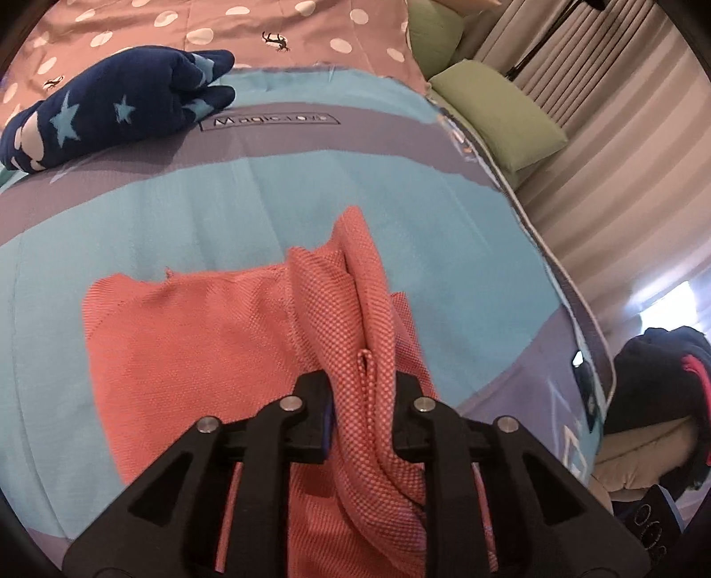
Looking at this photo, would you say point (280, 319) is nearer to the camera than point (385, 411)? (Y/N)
N

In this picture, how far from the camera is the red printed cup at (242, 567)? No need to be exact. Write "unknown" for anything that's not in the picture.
unknown

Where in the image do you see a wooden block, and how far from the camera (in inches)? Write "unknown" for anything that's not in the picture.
unknown

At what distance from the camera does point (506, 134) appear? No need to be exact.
27 in

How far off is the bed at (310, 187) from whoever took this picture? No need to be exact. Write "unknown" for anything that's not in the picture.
9 in

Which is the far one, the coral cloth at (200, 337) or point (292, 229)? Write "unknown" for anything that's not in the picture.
point (292, 229)

